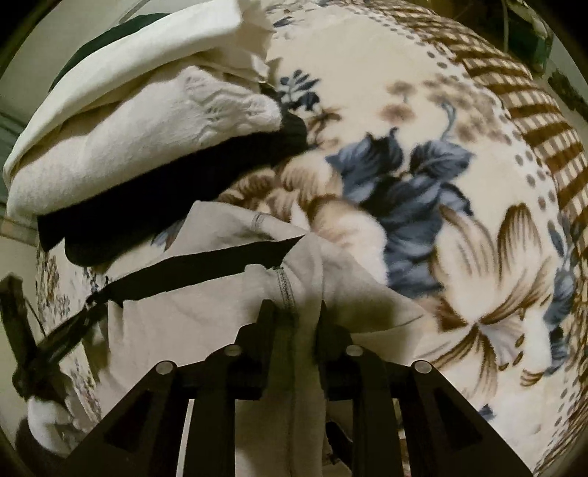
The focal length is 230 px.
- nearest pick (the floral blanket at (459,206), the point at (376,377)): the point at (376,377)
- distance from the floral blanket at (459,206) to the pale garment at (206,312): 8.9 inches
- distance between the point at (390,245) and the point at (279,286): 3.5 inches
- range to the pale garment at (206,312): 6.8 inches
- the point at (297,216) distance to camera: 7.4 inches
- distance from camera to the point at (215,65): 5.4 inches
